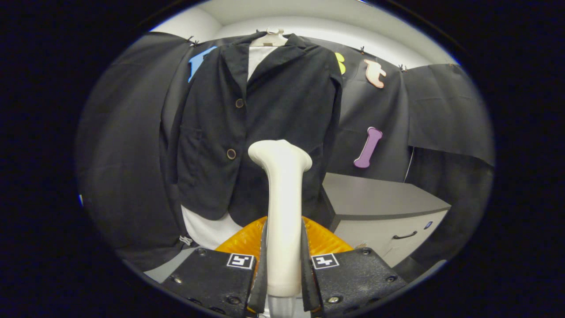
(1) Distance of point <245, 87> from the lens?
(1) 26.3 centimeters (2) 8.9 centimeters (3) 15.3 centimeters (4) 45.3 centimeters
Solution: 1
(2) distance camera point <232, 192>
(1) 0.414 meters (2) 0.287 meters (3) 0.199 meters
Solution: 2
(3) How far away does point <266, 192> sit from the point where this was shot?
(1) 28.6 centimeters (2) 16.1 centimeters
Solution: 1
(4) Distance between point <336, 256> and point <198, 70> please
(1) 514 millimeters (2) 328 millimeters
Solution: 1
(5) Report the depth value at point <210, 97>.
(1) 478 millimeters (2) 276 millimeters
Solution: 2
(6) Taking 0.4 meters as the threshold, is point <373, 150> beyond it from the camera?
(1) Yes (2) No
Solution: 1
